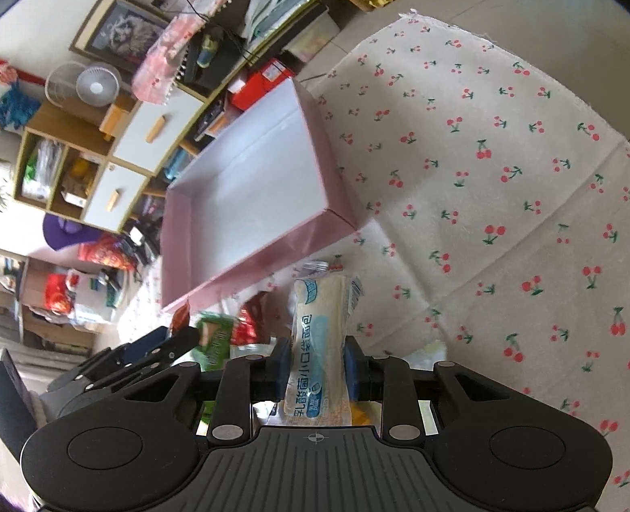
Camera-to-spot at pixel x=85, y=376 range? In inches, please. Reply in plain English.
Answer:
Estimated at 7.2 inches.
Work out whether the spot at pixel x=515, y=122 or the spot at pixel x=239, y=66 is the more distant one. Reply in plain English.
Answer:
Farther: the spot at pixel x=239, y=66
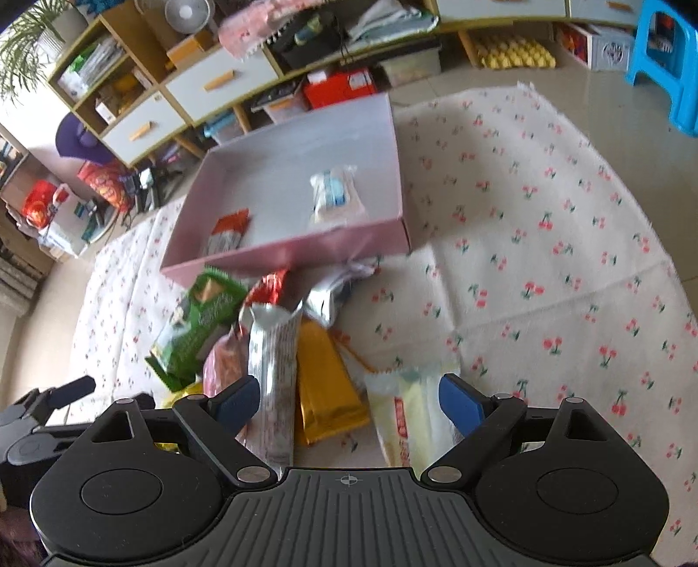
Camera-to-spot at pixel x=205, y=112 range? In inches, please. Reply in plain English.
Answer:
Estimated at 36.9 inches.
Work out whether the spot at pixel x=150, y=374 or the spot at pixel x=131, y=197 is the more distant one. Reply in plain English.
Answer:
Farther: the spot at pixel x=131, y=197
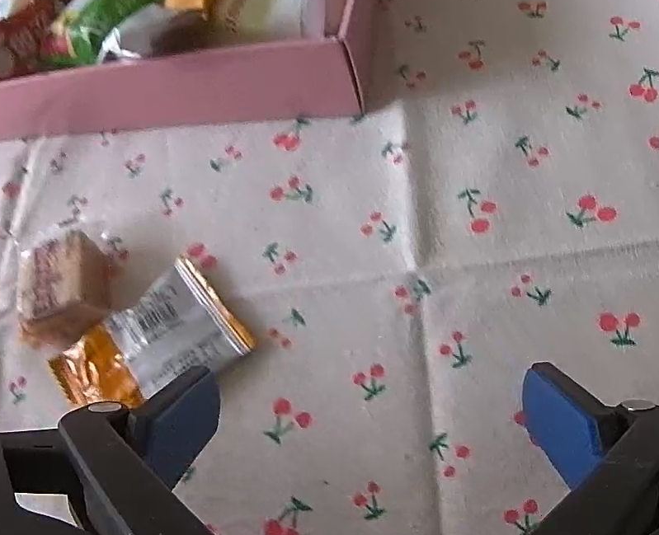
Camera-to-spot at pixel x=152, y=143 range? In inches, please. Reply in plain English.
Answer:
Estimated at 10.8 inches.
Work out whether the spot at pixel x=251, y=227 or the spot at pixel x=67, y=133 is the more distant one. Reply in plain English.
Answer:
Farther: the spot at pixel x=67, y=133
